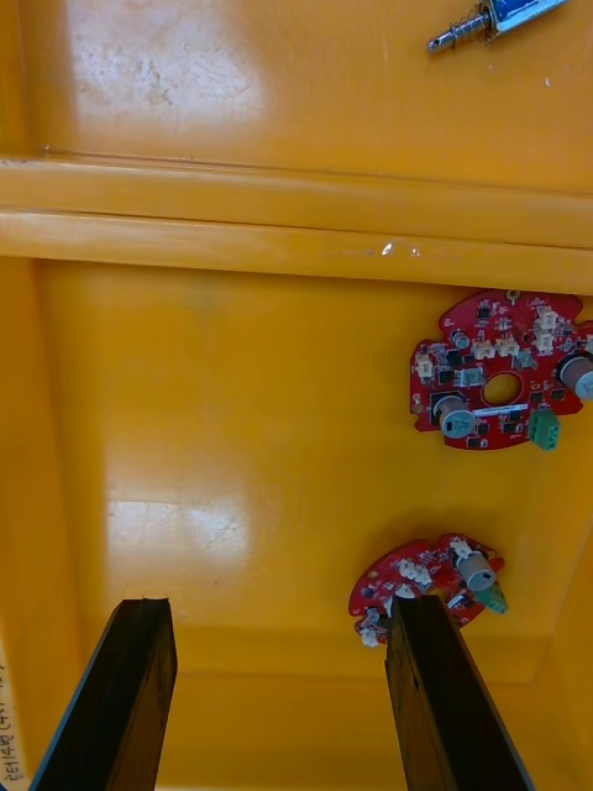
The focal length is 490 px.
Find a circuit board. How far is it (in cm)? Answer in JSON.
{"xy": [484, 336], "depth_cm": 22.3}
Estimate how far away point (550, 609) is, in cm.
30.0
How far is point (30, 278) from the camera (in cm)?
21.7
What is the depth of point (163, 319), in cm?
23.1
